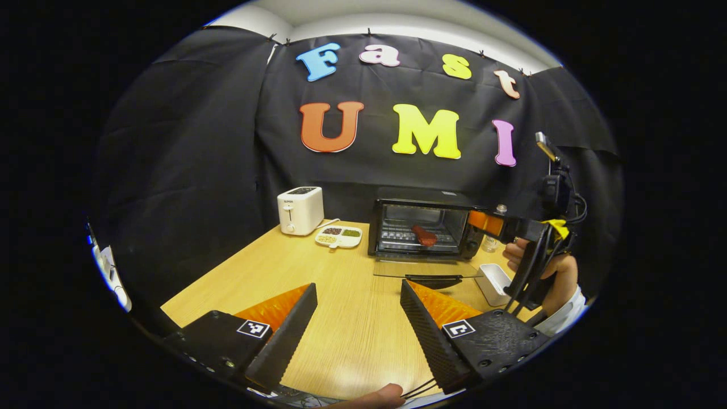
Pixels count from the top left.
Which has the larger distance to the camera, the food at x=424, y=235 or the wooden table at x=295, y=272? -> Looks like the food.
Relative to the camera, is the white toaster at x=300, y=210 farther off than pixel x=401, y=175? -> no
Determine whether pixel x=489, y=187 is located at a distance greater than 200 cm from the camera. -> no
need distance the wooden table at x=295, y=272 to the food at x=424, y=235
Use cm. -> Close to 39.0 cm.
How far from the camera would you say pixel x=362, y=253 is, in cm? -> Approximately 53.7 cm.
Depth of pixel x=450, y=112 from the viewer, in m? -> I'd say 0.702 m.
